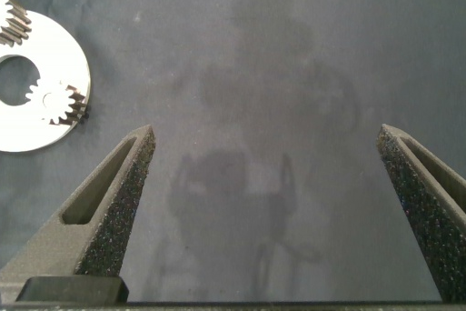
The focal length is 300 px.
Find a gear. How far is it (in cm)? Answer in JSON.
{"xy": [55, 97], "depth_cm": 26.1}
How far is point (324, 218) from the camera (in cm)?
30.9
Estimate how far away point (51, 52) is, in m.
0.29
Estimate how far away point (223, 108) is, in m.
0.30
